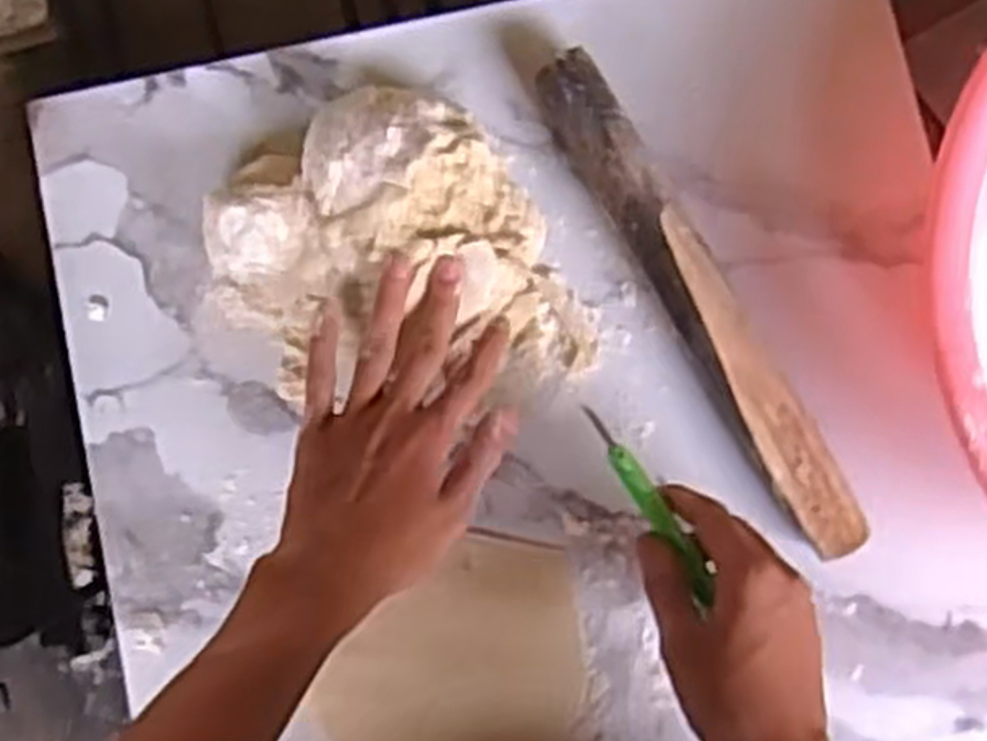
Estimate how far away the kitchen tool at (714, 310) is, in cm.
63.3
